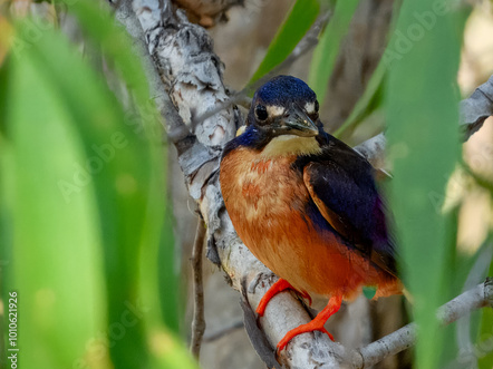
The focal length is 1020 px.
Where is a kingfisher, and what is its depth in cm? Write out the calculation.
Location: (307, 203)
Edges: (258, 89), (349, 299)
Apparent size = sqrt((349 - 258)**2 + (299 - 89)**2) = 229 px
Real size ~ 8.9 cm
Distance = focal length * real size / apparent size = 1020 * 8.9 / 229 = 39.6 cm
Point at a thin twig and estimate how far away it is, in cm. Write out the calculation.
Location: (197, 291)
Edges: (196, 359), (200, 219)
Apparent size = sqrt((200 - 196)**2 + (359 - 219)**2) = 140 px
Real size ~ 6.2 cm
Distance = focal length * real size / apparent size = 1020 * 6.2 / 140 = 45.2 cm
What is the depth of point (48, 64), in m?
0.310
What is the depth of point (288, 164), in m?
0.397
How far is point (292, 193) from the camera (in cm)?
39.3
